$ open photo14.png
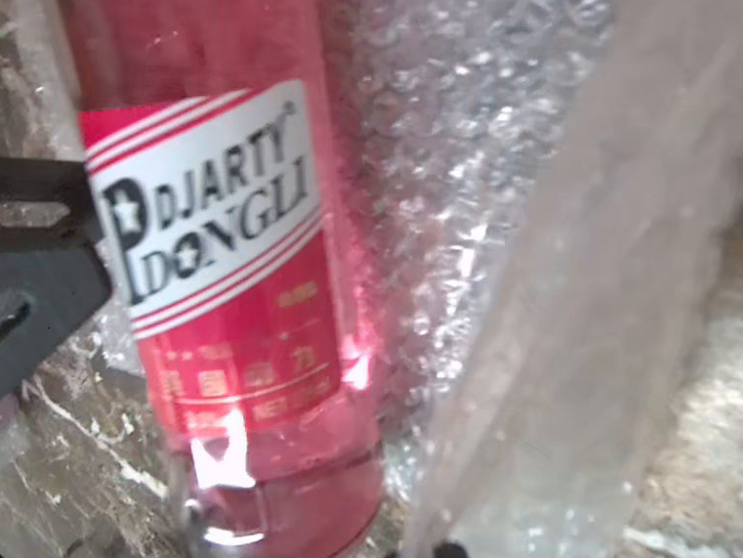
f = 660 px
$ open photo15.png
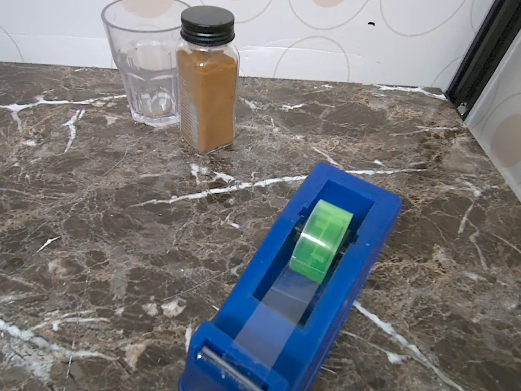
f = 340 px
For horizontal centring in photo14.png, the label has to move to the right.
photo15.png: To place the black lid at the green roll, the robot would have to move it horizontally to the right in the image.
